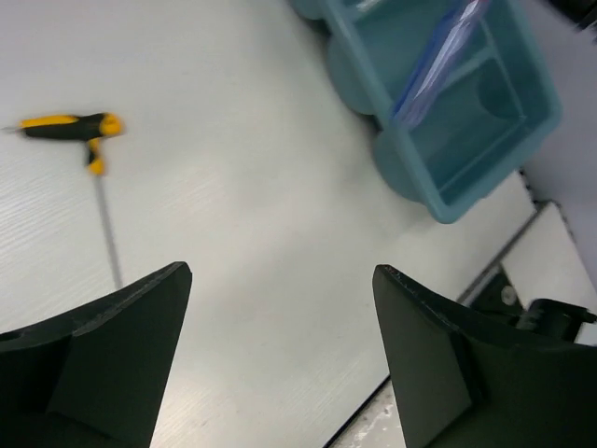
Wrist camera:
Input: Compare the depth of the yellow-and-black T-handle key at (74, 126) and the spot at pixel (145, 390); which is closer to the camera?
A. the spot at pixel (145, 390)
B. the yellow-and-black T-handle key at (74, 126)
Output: A
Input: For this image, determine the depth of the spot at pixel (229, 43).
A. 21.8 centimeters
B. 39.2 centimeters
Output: B
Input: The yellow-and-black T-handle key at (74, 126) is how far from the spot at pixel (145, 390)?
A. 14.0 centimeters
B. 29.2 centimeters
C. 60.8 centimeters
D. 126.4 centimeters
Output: B
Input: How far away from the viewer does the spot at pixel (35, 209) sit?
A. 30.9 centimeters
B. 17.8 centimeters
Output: A
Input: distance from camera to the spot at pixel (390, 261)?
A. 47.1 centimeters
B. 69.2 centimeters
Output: A
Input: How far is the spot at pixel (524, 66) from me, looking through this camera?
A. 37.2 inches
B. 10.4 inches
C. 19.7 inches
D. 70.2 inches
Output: C
